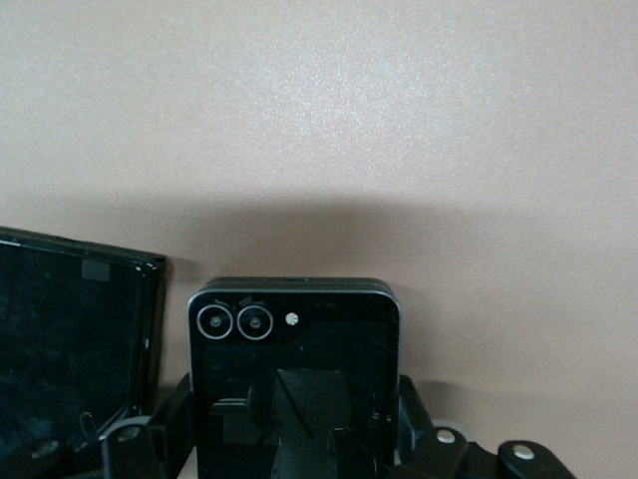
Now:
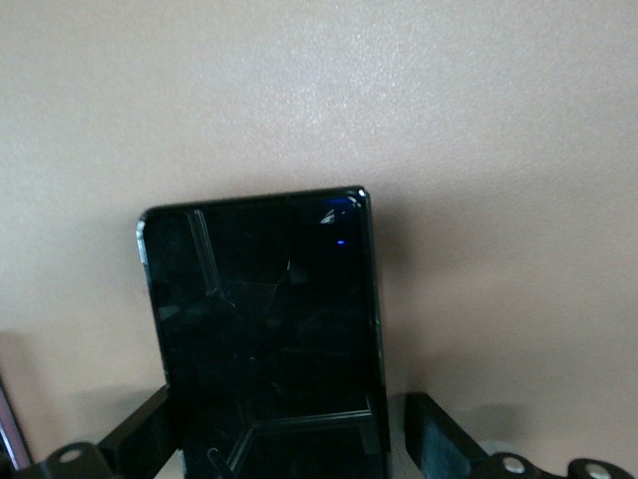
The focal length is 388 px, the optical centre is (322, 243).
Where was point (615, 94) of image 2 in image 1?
[425, 271]
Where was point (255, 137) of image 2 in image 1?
[136, 203]
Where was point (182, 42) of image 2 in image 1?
[97, 106]
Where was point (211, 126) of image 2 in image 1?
[102, 181]
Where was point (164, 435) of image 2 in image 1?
on the gripper
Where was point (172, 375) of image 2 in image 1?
moved
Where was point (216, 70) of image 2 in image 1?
[119, 139]
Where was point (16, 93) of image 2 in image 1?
out of view
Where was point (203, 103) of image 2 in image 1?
[100, 160]
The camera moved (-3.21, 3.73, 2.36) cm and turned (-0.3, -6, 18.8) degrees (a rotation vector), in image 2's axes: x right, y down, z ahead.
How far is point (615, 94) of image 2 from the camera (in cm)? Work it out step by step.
In image 1: (425, 271)
Lens distortion: small
With the camera's turn undone = (425, 271) rotated by (0.3, 6, -18.8) degrees = (473, 227)
Disparity in x = 473 - 615 = -142 px
Pixels from centre = 473 - 322 = 151 px
Depth = (focal length * move right - pixels from centre * move ahead) / disparity = (388 * (-3.21) - 151 * 2.36) / (-142) = (-1245.48 - 356.36) / (-142) = -1601.84 / (-142) = 11.3 cm
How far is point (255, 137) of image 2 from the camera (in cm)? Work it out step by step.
In image 1: (136, 203)
Lens distortion: small
With the camera's turn undone = (136, 203) rotated by (0.3, 6, -18.8) degrees = (180, 256)
Disparity in y = 256 - 137 = 119 px
Pixels from centre = 256 - 243 = 13 px
Depth = (focal length * move down - pixels from centre * move ahead) / disparity = (388 * 3.73 - 13 * 2.36) / 119 = (1447.24 - 30.68) / 119 = 1416.56 / 119 = 11.9 cm
